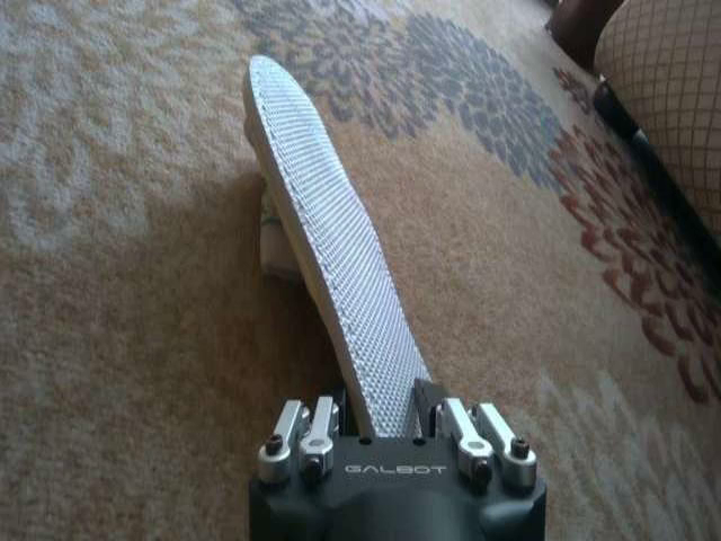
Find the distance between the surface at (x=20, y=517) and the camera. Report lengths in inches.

5.6 in.

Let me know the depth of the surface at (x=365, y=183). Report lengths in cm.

34.6 cm.

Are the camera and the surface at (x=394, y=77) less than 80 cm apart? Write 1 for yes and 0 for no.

1

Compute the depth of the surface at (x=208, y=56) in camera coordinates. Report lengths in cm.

33.4 cm.

